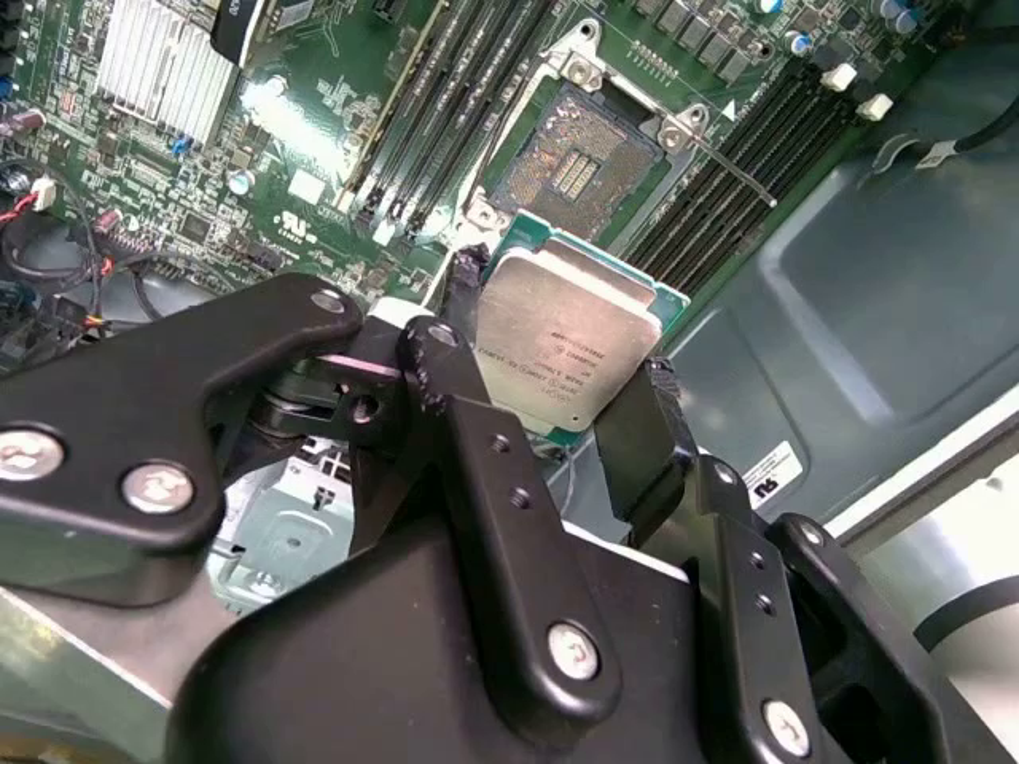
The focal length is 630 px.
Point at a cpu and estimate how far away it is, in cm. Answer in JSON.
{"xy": [570, 336], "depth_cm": 14.6}
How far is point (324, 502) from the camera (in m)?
0.272
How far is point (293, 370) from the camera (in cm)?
9.9
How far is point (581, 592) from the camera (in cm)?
7.0
